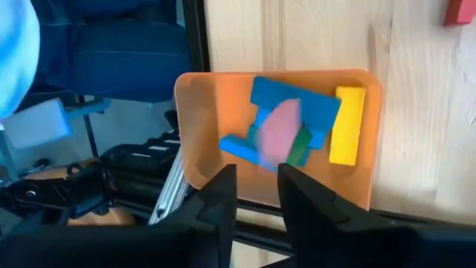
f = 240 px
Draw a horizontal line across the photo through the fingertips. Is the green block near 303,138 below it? no
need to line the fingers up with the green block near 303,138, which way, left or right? right
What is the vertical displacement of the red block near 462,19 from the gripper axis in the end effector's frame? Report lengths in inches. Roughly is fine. up 3
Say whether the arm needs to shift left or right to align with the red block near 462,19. right
